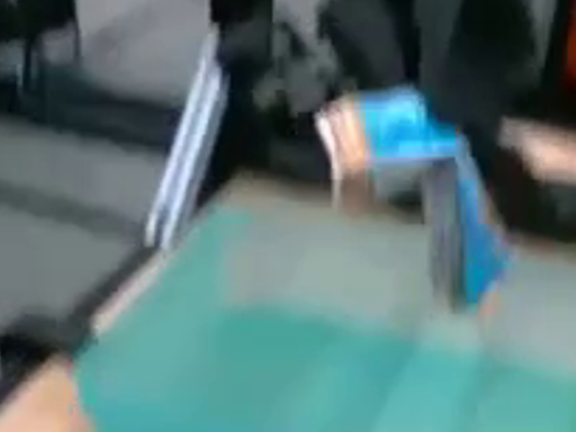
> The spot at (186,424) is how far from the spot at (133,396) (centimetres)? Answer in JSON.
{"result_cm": 2.6}
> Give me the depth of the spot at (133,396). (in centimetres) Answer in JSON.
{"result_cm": 38.8}
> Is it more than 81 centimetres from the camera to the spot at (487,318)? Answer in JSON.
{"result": false}
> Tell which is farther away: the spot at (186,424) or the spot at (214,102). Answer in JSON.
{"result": "spot at (214,102)"}
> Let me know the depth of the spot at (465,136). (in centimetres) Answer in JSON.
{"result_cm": 33.1}
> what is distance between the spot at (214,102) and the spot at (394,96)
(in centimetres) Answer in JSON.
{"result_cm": 33.7}
